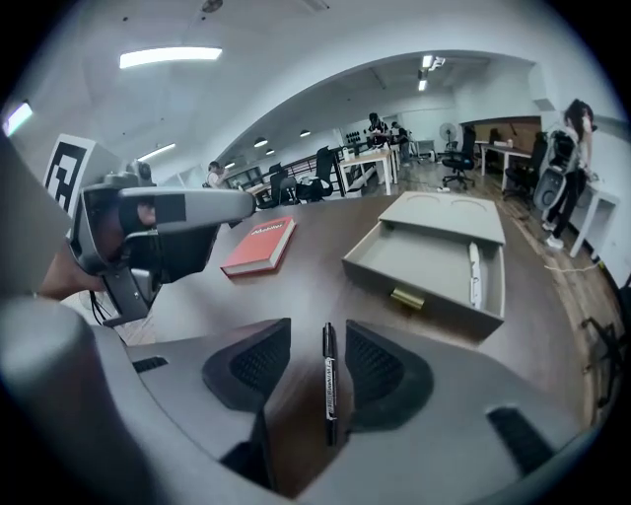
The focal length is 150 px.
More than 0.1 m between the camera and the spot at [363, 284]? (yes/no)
Yes

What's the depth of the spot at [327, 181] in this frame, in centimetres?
About 223.3 cm from the camera.

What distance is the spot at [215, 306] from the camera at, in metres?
Roughly 0.297 m from the viewpoint.

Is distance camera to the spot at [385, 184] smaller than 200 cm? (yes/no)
No

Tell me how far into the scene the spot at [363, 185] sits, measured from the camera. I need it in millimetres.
It's about 3227 mm away.

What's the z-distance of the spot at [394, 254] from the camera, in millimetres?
256 mm from the camera.

